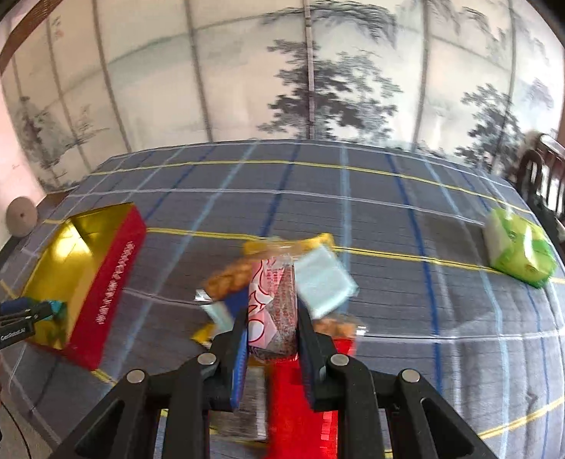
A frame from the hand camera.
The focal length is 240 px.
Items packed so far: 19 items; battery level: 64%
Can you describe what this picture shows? A black gripper holds up a red and white packet over a table with a checked cloth, where a pile of other packets lies between an open red box with a gold inside and a green and white packet.
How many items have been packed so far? 19 items
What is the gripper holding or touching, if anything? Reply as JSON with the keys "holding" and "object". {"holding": true, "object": "red and white packet"}
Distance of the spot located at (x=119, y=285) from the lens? 23.1 cm
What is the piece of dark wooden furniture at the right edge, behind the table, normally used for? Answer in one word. Sitting
